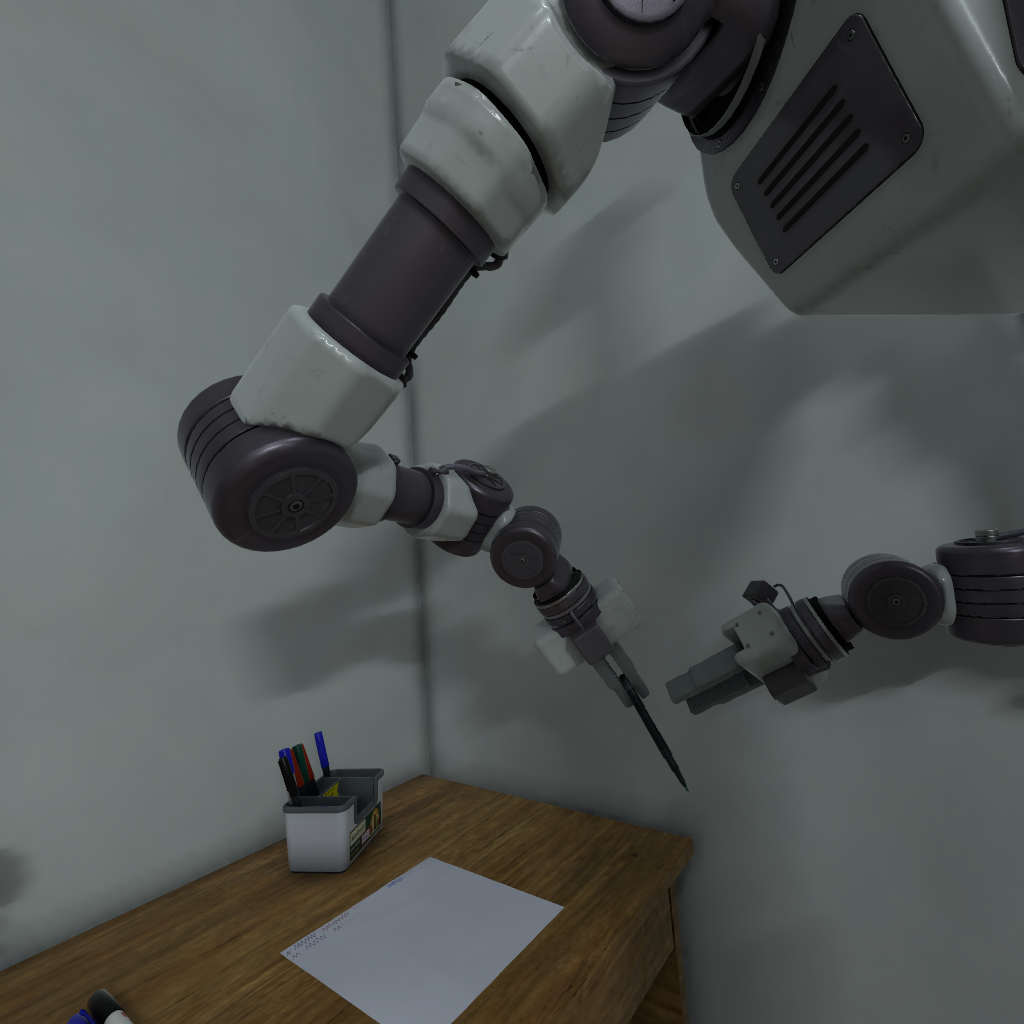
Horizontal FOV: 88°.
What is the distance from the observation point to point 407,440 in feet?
3.614

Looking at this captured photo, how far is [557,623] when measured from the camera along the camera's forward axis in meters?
0.559

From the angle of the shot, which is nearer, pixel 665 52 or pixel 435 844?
pixel 665 52

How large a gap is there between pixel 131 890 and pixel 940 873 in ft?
3.050

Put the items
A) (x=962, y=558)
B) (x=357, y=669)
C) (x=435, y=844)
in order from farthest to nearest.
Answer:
(x=357, y=669) → (x=435, y=844) → (x=962, y=558)

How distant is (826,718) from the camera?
2.098 ft

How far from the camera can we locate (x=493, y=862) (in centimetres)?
68.2

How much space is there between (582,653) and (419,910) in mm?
352

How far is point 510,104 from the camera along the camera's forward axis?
28.7 cm

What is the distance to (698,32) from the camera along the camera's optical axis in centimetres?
29.3

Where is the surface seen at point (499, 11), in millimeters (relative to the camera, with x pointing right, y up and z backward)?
(-7, 269, -284)

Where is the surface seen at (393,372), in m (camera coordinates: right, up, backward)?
(-0.079, 0.093, -0.351)

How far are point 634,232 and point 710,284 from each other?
16.3 centimetres

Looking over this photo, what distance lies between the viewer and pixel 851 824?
0.619 metres

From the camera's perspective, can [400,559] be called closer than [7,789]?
No

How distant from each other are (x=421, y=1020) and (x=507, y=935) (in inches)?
4.73

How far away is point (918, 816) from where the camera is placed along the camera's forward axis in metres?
0.583

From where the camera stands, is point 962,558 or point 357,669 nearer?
point 962,558

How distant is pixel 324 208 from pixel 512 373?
488 millimetres

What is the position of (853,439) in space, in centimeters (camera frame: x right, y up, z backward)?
(41.0, 8.7, -63.6)

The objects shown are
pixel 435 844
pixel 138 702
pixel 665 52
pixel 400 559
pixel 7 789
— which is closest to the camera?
pixel 665 52

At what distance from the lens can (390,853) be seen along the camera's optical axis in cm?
72.4

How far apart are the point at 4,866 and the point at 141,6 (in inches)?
45.31
